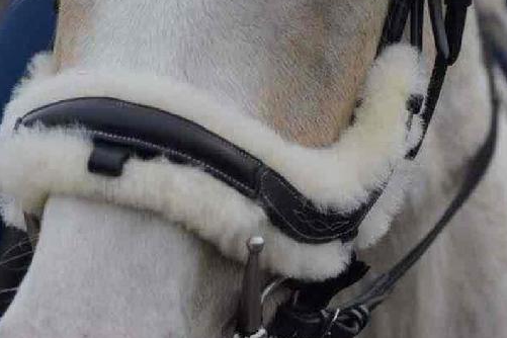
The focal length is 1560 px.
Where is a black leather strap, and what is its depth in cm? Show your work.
Position in the image: (197, 152)
Opposite edges: (43, 106), (358, 225)
Size in the image = sqrt((358 - 43)**2 + (225 - 106)**2) = 337 px
True size ~ 20.1 cm
Depth = focal length * true size / size in the image = 1560 * 20.1 / 337 = 93.0 cm
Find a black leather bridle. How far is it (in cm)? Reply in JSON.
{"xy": [255, 176], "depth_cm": 93.3}
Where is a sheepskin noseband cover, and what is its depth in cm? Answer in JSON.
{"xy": [198, 189], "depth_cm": 91.3}
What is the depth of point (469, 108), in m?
1.198
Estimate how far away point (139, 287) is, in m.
0.887
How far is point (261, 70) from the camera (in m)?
0.947
